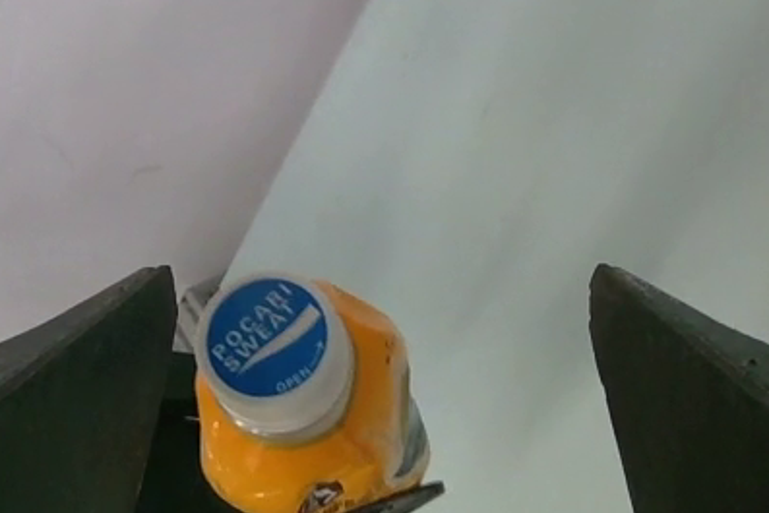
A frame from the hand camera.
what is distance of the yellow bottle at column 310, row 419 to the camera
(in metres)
approx. 0.164 metres

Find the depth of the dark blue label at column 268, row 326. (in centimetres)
approx. 16.0 centimetres

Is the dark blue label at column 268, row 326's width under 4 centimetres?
yes

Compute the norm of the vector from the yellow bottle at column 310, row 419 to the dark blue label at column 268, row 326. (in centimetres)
approx. 2.3 centimetres

